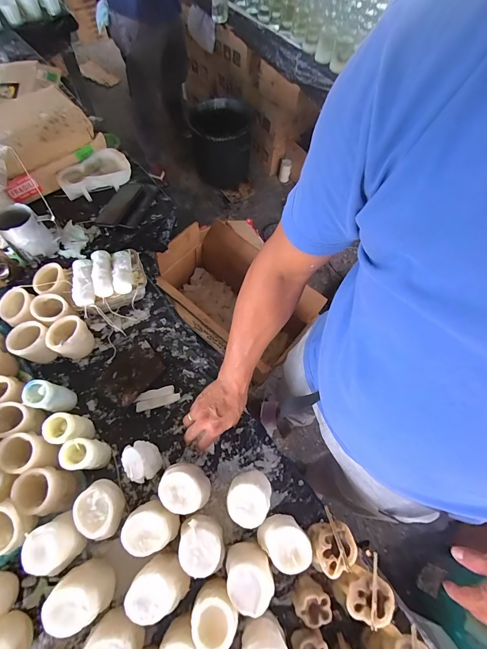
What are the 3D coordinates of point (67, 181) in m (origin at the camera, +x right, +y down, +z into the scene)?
(-0.453, -0.368, 0.776)

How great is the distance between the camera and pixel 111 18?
128.3cm

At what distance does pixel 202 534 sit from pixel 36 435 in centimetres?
33.3

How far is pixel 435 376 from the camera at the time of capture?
0.242m

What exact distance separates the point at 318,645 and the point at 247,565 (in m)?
0.147

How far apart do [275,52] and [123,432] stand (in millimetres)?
1595

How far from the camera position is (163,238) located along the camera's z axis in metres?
0.818

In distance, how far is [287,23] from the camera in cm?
132.2

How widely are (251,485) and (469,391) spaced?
0.386 m

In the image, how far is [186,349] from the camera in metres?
0.698

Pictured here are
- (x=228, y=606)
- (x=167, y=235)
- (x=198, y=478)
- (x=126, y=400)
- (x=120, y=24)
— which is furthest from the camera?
(x=120, y=24)

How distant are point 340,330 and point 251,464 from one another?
38.4 cm

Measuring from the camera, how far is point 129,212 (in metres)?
0.779

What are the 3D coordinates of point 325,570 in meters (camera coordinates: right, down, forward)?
(0.123, 0.372, 0.496)

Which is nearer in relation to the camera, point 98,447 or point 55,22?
point 98,447

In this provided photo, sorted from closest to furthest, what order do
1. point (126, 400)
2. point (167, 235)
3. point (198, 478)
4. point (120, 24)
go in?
1. point (198, 478)
2. point (126, 400)
3. point (167, 235)
4. point (120, 24)

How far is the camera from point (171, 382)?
67.0 centimetres

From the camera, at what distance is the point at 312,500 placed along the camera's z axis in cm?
59.2

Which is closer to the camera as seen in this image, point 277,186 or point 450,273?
point 450,273

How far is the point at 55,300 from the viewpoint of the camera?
0.656 metres

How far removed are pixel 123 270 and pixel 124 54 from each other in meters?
1.305

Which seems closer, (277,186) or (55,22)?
(55,22)

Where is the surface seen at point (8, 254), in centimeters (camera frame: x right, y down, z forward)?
(-56.1, -16.8, 72.3)
